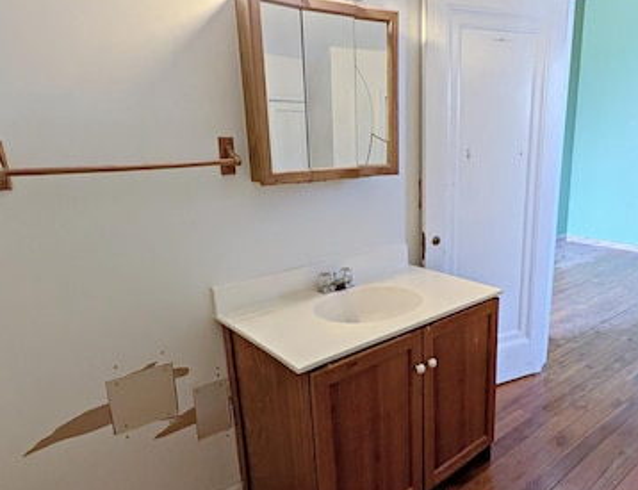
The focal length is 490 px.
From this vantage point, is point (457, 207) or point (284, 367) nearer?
point (284, 367)

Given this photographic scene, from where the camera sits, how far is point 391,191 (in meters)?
2.14

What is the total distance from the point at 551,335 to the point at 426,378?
2.00 meters

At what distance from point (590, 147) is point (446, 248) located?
4346 mm

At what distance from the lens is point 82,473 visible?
59.8 inches

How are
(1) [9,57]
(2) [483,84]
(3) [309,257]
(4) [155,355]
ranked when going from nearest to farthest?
(1) [9,57] → (4) [155,355] → (3) [309,257] → (2) [483,84]

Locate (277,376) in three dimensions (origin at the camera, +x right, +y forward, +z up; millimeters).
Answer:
(-121, 1459, -399)

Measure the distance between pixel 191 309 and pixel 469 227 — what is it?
1375 mm

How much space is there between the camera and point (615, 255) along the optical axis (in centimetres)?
516

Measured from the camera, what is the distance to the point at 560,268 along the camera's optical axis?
476cm

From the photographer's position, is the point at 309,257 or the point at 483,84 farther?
the point at 483,84

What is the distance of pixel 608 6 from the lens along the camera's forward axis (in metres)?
5.35

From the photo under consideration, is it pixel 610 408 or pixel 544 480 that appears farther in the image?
pixel 610 408

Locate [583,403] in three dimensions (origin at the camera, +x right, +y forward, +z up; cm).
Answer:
(134, 239, -81)

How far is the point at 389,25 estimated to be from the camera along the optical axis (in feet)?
6.21

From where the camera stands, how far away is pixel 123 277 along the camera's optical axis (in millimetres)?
1523

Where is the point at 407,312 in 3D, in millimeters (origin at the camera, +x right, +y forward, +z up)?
(311, 1692, -241)

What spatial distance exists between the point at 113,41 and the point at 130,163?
1.07ft

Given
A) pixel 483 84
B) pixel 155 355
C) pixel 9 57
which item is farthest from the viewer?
pixel 483 84

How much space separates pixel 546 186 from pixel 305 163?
4.70ft

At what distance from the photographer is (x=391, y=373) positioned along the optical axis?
4.99 feet

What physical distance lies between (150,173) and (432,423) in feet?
4.09

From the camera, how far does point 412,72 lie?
6.97ft
